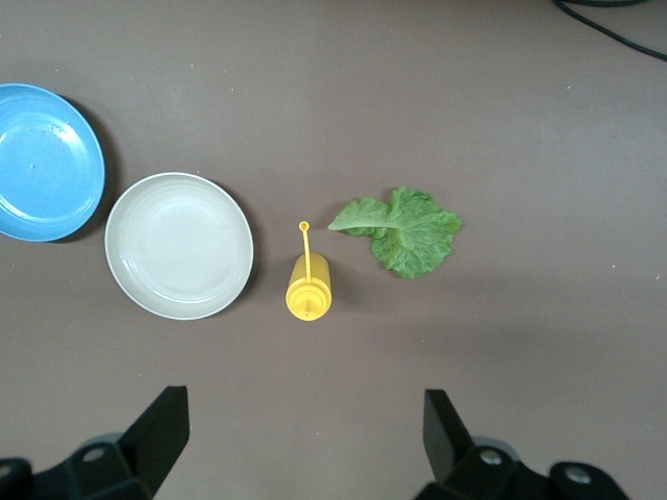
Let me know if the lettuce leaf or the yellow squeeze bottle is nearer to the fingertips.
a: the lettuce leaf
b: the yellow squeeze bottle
b
